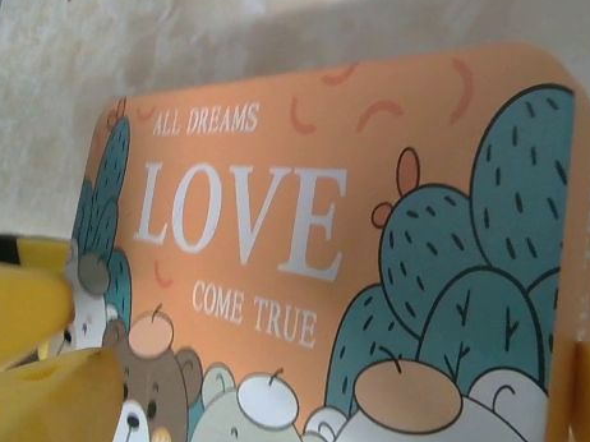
### Need the vertical delta between the gripper's pointing axis and the tin at <313, 203> in tool coordinates. Answer in cm.
1.9 up

### Teleop check — nudging the hand 7 centimeters forward, would it still be short of the tin at <313, 203>? Return a boolean.
false

### Relative to the gripper, how far over to the left or right is the tin at <313, 203>, in cm?
0.6 to the left

